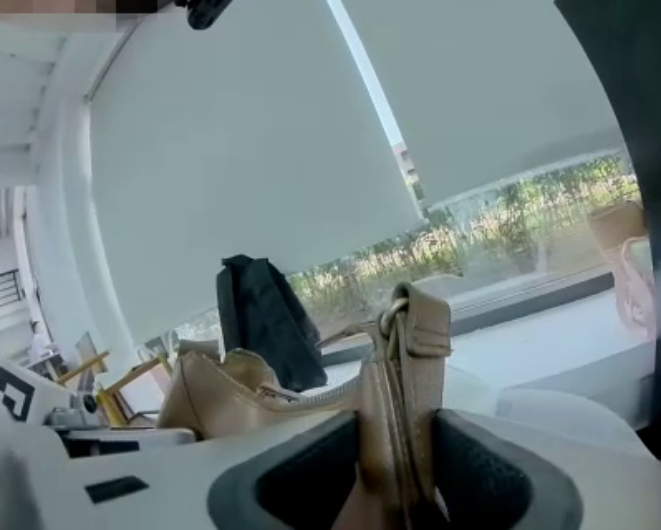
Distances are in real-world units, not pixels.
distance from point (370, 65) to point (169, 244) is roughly 1005 mm
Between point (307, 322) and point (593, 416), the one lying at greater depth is point (307, 322).
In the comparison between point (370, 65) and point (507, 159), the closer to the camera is point (507, 159).
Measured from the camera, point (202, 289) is 997 mm away.
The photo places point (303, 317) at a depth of 760 mm.
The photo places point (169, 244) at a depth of 1048 mm.
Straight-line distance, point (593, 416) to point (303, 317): 722 mm.
